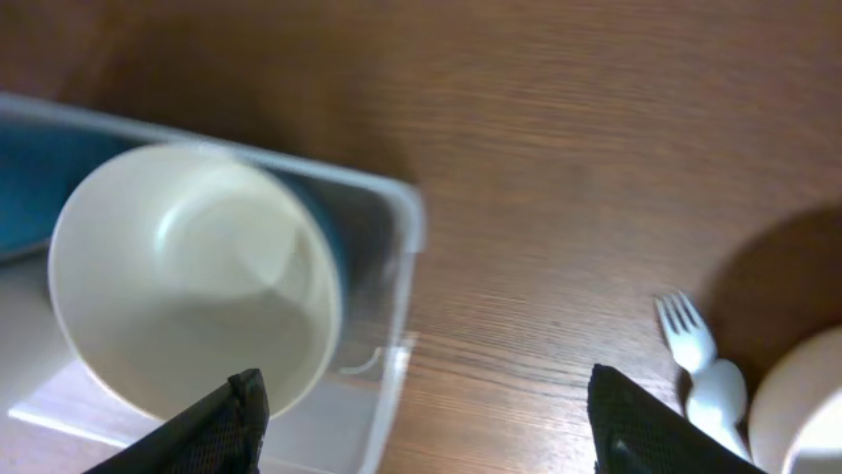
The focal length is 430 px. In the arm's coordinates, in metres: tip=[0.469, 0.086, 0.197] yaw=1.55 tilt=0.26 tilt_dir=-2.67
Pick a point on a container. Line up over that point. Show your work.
Container: at (325, 439)
Going straight down, the gripper lands at: (455, 227)
Gap right in the picture: about -0.102 m
Gap up in the picture: about -0.181 m
Picture right, in the arm's axes = (cos(yaw), sin(yaw)) = (cos(1.55), sin(1.55)) = (0.021, 1.000)
Picture up, in the arm's axes = (-sin(yaw), cos(yaw)) = (-1.000, 0.021)
Move = gap right * picture right + gap up * picture up = -0.102 * (0.021, 1.000) + (-0.181) * (-1.000, 0.021) = (0.179, -0.106) m
Goal = tip + move = (0.469, 0.086) + (0.179, -0.106) = (0.648, -0.020) m
Length of the move = sqrt(0.179^2 + (-0.106)^2) = 0.208 m
Lined up before the move (within 0.02 m)? 0.208 >= 0.02, so no
